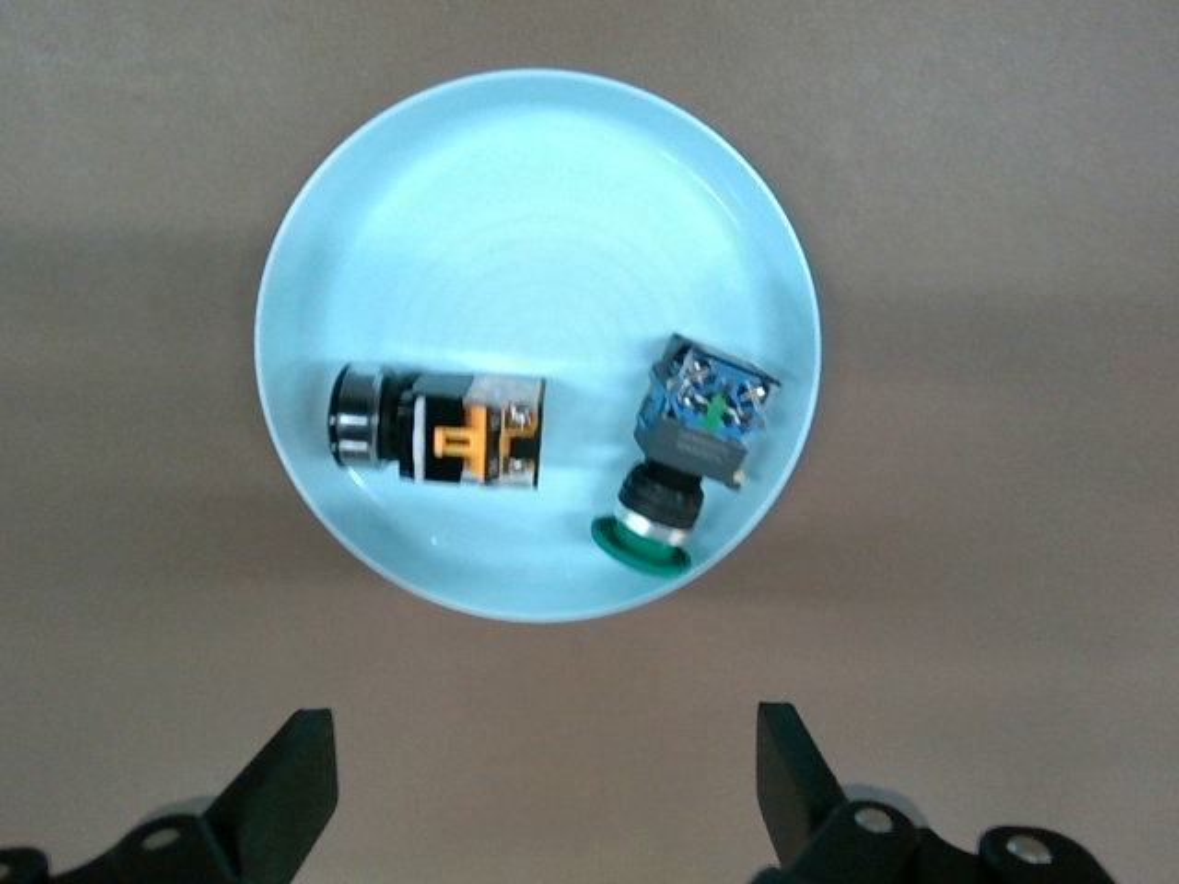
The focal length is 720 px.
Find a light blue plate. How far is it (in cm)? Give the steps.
Location: (522, 221)
Edges: (256, 345), (818, 345)
Span in the image = 818 − 256 = 562 px
Physical span ≈ 18.2 cm
Depth = focal length × physical span / span in the image = 720 × 18.2 / 562 = 23.3 cm
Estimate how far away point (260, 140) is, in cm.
22.2
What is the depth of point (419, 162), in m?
0.224
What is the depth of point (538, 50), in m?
0.220
